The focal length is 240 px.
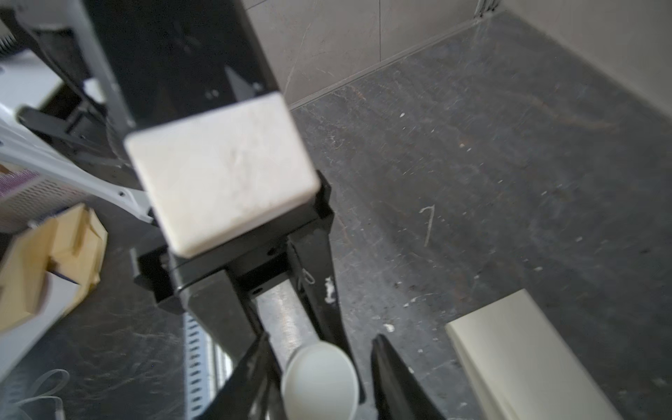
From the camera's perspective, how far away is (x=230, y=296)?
0.11m

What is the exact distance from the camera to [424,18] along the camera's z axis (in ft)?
1.91

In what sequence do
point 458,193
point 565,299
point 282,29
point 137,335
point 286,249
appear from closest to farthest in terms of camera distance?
point 286,249 → point 565,299 → point 458,193 → point 137,335 → point 282,29

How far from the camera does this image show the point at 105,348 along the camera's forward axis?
0.43 m

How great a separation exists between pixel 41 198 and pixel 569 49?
1.18m

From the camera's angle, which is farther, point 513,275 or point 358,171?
point 358,171

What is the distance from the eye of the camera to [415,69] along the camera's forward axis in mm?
532

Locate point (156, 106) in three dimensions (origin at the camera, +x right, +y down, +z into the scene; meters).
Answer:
(-0.035, -0.020, 0.050)

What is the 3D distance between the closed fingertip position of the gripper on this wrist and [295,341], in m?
0.30

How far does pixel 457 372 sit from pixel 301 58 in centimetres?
64.0

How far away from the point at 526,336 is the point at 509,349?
26 millimetres

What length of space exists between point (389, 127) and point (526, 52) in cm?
31.0

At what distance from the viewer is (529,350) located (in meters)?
0.29

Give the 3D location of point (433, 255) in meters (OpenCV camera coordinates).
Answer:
(0.173, 0.065, 0.361)

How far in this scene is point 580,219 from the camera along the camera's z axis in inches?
13.13

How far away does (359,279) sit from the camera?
37.3 cm

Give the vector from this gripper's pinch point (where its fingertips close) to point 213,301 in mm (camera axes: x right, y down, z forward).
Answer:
(-47, -12, 11)

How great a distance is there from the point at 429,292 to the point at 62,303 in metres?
0.70

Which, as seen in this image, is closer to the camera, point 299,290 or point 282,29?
point 299,290

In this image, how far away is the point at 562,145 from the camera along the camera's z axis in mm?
383

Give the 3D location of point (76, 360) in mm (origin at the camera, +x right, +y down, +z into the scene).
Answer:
(-451, 259, 433)

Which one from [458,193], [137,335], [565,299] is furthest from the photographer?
[137,335]

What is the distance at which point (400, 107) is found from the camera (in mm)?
497

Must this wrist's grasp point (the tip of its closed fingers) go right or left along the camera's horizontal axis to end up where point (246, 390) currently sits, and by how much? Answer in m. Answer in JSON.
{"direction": "left", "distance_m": 0.020}

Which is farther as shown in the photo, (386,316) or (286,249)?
(386,316)

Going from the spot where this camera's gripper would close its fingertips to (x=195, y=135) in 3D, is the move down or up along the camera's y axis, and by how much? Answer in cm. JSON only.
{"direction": "up", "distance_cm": 6.6}

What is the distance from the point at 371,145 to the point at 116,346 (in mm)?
592
